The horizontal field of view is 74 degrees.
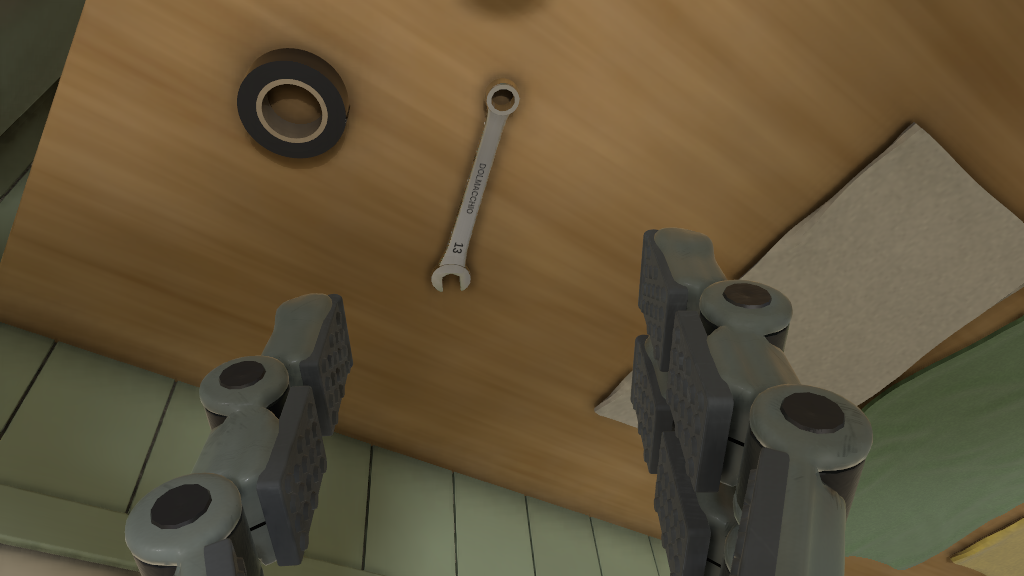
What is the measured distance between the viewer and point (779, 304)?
11.2 centimetres

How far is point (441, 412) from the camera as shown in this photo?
2.040 feet

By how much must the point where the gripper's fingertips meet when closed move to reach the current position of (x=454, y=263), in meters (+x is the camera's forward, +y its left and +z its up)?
(0.361, 0.038, 0.030)

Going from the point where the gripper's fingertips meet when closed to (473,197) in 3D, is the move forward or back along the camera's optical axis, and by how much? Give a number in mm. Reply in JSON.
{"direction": "forward", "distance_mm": 325}

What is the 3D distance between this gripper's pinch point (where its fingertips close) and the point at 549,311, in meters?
0.41

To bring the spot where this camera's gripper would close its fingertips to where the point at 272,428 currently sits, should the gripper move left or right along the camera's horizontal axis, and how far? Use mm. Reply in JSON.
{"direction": "left", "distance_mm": 34}

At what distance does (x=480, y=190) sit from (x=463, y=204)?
0.053ft

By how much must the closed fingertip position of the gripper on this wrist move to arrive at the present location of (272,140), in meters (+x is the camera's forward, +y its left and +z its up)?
(0.270, 0.141, 0.101)

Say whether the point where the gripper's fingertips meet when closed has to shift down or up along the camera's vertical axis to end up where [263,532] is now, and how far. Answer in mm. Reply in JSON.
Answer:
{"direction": "down", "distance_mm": 26}

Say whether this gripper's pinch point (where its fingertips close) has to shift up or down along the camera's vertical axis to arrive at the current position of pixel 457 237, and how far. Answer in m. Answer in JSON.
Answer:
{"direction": "up", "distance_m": 0.048}

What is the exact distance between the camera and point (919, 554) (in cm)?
88.6

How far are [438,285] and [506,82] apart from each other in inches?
6.60

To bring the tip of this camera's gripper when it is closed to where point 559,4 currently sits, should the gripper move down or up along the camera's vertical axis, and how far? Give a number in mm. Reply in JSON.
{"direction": "up", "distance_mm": 177}

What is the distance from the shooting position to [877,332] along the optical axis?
595 millimetres

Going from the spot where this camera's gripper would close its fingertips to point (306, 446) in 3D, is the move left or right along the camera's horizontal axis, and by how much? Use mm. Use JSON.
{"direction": "left", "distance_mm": 30}

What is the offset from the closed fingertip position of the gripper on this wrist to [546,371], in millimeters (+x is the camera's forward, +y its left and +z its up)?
(454, -35, -62)

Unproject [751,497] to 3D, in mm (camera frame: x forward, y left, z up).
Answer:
(80, -28, -25)

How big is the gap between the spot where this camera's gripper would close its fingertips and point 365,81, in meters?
0.32

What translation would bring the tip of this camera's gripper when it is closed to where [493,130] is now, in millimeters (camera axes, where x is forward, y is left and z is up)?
(293, 8, 113)
